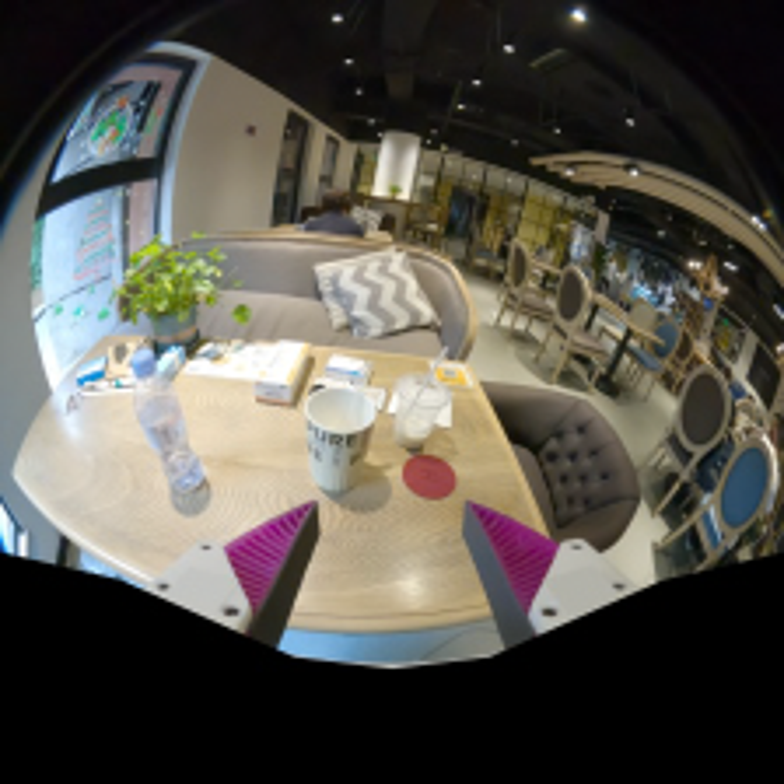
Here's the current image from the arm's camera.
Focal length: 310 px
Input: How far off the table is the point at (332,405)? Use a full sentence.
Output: Measured up from the table, the point at (332,405) is at 4.2 in.
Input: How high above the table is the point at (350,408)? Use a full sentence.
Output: Measured up from the table, the point at (350,408) is at 4.1 in.
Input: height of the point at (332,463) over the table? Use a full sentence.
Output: Relative to the table, the height of the point at (332,463) is 2.8 in.
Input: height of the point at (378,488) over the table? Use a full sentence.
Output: Relative to the table, the height of the point at (378,488) is 0.0 in.
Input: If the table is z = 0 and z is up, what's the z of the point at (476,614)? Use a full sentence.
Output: Measured up from the table, the point at (476,614) is at 0.0 in.
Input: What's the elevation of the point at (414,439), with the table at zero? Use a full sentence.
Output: The point at (414,439) is 0.9 in above the table.
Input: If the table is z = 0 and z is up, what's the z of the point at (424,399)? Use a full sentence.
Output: Measured up from the table, the point at (424,399) is at 3.7 in.
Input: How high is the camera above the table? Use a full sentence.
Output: The lens's height over the table is 15.0 in.
